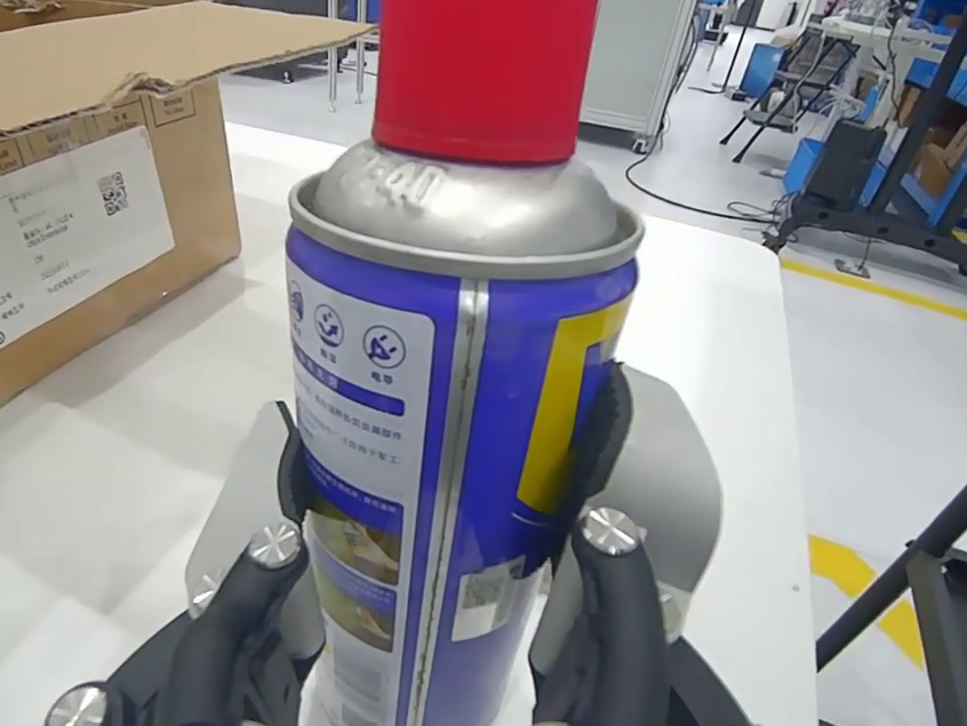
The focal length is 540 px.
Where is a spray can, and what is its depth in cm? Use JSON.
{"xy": [458, 285], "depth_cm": 7.8}
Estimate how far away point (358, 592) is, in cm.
11.4
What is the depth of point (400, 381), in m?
0.085
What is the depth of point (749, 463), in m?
0.282
